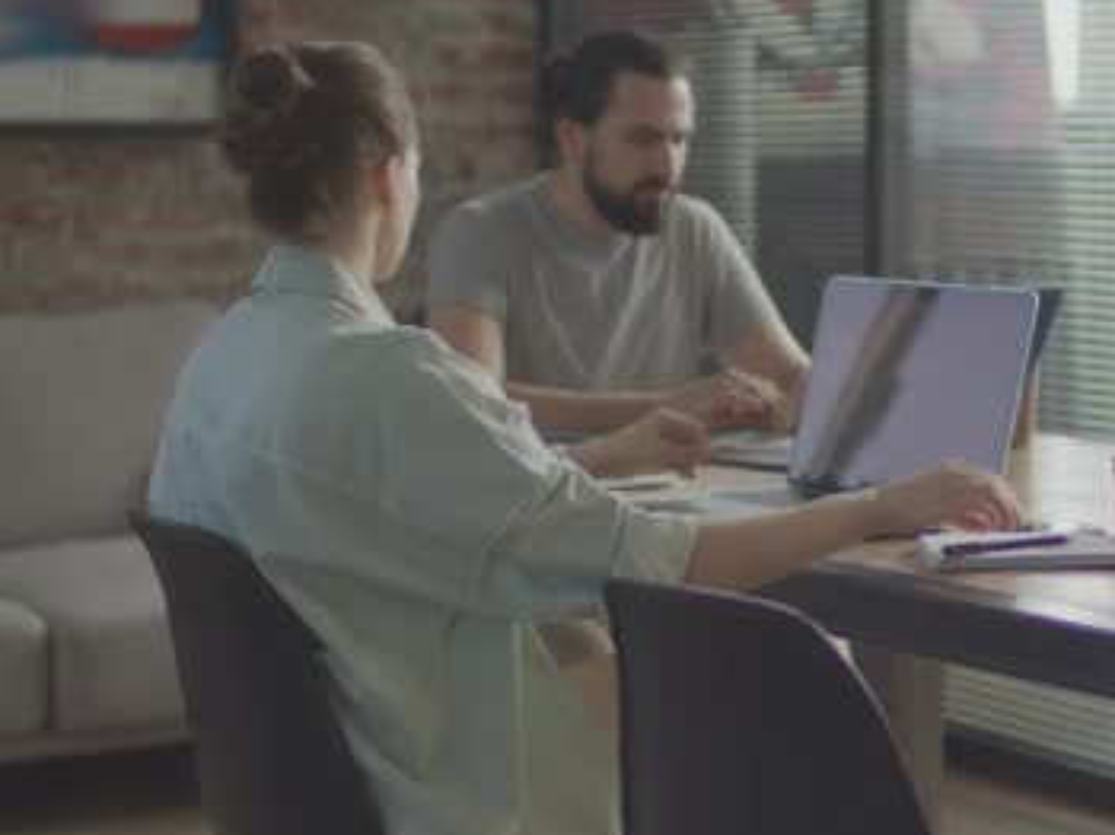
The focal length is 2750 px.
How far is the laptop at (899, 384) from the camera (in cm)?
318.9
